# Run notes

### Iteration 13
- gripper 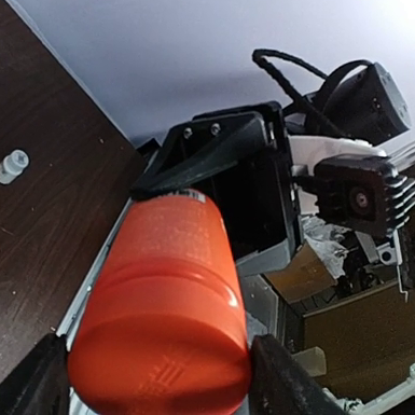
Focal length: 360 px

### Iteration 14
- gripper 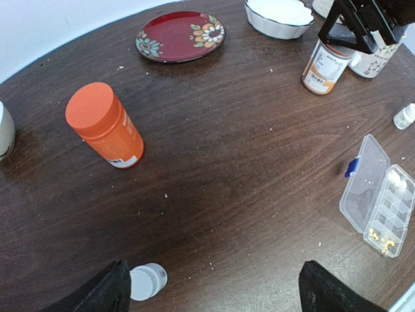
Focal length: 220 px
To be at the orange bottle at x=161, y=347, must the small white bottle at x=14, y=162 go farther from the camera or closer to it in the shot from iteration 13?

closer

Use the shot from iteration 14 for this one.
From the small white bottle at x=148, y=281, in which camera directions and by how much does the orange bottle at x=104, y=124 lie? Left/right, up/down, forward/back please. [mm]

39 millimetres left, then 137 millimetres up, then 9 millimetres forward

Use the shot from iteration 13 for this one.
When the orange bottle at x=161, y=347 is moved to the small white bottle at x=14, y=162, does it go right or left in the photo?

left

